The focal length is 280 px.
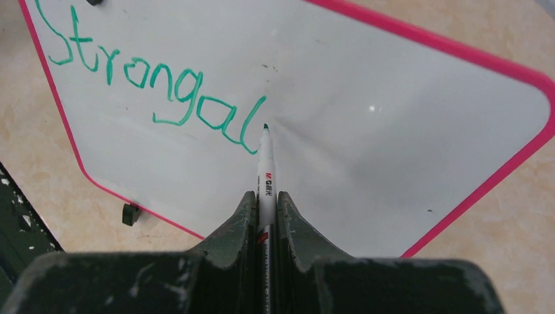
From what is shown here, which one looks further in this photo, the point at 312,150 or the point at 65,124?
the point at 65,124

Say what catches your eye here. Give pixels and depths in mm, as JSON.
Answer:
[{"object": "white marker", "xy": [266, 167], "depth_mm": 147}, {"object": "board", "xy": [393, 144], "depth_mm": 170}]

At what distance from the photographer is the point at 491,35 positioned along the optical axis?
394 mm

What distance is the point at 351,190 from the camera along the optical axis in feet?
0.660

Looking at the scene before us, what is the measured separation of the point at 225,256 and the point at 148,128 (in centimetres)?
22.1

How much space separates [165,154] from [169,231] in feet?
0.461

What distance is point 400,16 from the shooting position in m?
0.397

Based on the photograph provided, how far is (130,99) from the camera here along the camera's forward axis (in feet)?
0.787

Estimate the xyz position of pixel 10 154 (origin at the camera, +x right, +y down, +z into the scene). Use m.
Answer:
(-0.362, -0.006, 0.378)

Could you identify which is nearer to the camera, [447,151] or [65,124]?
[447,151]

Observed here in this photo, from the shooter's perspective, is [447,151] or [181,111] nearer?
[447,151]

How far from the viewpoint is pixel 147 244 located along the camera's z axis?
0.363 m

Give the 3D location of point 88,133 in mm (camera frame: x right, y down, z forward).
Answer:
(-196, -26, 290)

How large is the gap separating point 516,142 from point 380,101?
71 millimetres

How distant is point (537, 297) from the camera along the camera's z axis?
35.1 centimetres

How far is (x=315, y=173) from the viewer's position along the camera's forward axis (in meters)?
0.206

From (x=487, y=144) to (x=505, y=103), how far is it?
0.074ft

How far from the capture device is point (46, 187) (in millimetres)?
373
